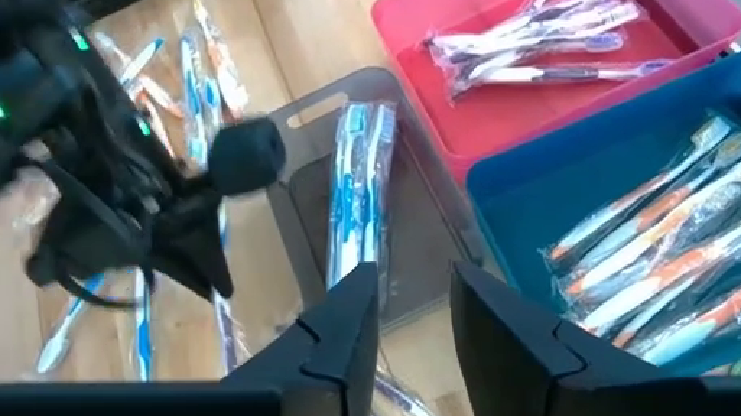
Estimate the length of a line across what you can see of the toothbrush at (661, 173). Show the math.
Physical span ≈ 18.1 cm
Endpoints: (553, 260), (725, 123)
Apparent span = √((725 - 553)² + (260 - 123)²) = 220 px
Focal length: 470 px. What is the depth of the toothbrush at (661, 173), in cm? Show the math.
Depth = focal length · physical span / apparent span = 470 · 18.1 / 220 = 38.7 cm
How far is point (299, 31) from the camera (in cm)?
52.0
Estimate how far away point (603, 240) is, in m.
0.36
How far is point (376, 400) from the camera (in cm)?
36.5
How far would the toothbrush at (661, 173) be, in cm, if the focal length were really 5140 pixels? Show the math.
Depth = focal length · physical span / apparent span = 5140 · 18.1 / 220 = 422.9 cm
